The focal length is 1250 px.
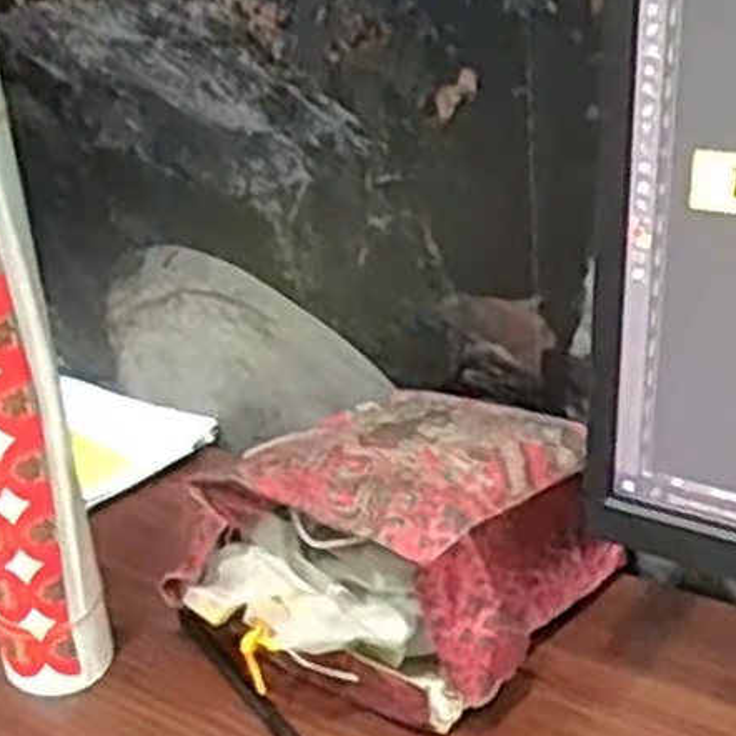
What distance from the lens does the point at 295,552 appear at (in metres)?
0.567

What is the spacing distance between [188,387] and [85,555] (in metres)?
0.287

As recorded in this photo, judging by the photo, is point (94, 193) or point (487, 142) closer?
point (487, 142)

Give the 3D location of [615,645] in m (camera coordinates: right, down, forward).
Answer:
(0.111, 0.125, 0.566)

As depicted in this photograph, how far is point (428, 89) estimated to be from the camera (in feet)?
2.024

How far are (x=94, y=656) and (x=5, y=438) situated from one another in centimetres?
11.8

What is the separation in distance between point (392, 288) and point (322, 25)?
0.138 meters

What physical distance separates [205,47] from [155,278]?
162mm

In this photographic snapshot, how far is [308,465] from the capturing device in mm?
554

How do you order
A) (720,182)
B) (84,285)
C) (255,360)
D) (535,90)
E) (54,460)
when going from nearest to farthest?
(720,182) → (54,460) → (535,90) → (255,360) → (84,285)

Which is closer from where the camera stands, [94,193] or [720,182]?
[720,182]

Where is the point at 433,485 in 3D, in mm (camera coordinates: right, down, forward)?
(28, 50, 529)

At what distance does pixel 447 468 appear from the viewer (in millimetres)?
544

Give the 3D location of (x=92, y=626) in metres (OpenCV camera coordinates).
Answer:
(-0.128, 0.120, 0.564)

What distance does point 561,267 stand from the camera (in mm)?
617

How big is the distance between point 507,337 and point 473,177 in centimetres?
8.3

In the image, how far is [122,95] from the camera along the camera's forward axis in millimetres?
744

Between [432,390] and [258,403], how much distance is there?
0.166m

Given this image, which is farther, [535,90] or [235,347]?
[235,347]

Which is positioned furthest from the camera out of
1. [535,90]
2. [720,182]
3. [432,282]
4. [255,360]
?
[255,360]

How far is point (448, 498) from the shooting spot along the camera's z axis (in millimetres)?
517

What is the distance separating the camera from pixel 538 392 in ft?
2.126

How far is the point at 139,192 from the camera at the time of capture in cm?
78.1
